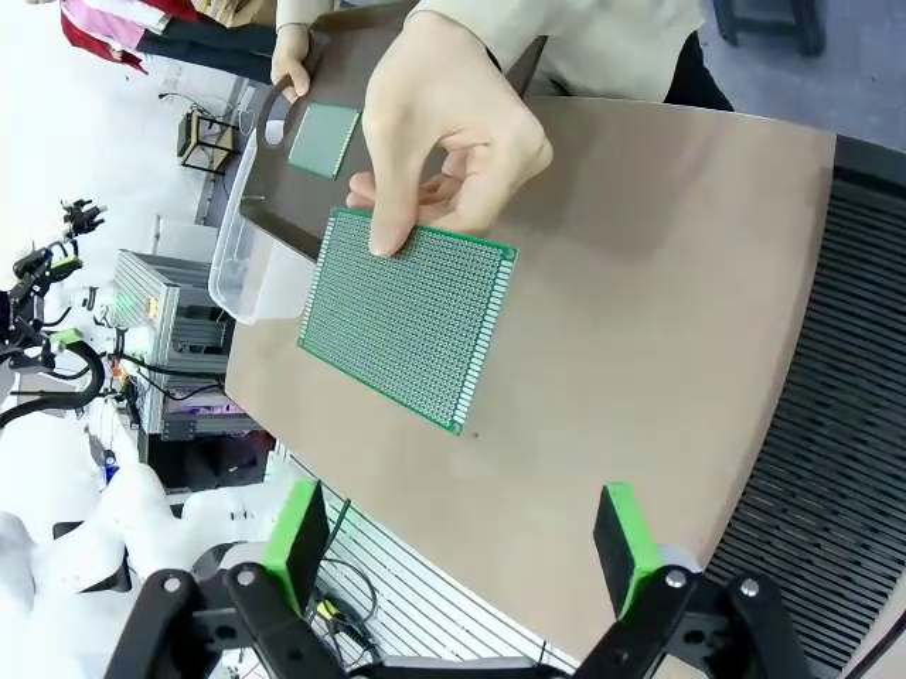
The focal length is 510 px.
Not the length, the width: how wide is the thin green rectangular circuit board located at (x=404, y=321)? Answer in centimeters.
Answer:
8.4 cm
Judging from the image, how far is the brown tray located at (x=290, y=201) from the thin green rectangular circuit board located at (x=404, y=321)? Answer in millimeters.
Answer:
381 mm
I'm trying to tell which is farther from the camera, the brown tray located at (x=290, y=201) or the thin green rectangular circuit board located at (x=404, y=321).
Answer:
the brown tray
